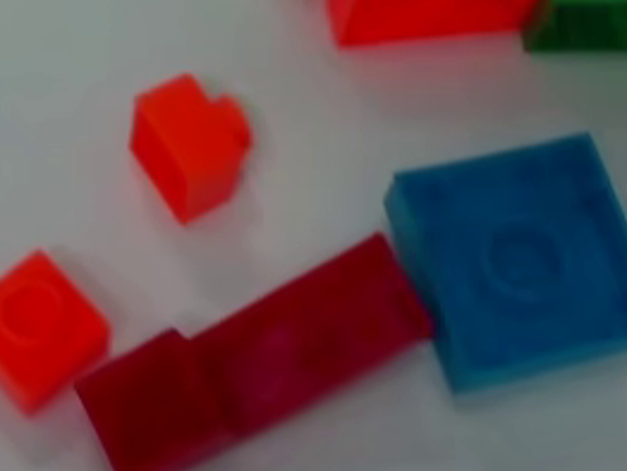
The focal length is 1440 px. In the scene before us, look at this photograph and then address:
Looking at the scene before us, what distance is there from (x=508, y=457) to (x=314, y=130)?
57mm

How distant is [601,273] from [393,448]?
0.039m

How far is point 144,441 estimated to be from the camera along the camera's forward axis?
7.55 inches

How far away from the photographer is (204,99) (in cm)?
21.0

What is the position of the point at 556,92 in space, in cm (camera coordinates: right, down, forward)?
(3.9, -2.3, 23.6)

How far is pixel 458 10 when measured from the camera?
0.229 m

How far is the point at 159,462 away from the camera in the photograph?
0.628ft

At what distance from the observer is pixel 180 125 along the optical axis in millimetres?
207

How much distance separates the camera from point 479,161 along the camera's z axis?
8.46 inches

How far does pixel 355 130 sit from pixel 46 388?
2.56 inches

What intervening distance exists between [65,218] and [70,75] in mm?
24

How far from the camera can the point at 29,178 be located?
0.214 metres

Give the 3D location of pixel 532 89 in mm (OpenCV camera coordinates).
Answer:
(35, -24, 235)

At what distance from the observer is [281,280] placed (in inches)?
8.45

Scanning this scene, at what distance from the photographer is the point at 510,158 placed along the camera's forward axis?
216 mm

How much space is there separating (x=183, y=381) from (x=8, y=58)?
6.1cm

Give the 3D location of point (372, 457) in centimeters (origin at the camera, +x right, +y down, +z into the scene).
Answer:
(0.8, 3.1, 20.7)

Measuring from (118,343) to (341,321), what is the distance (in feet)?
0.105
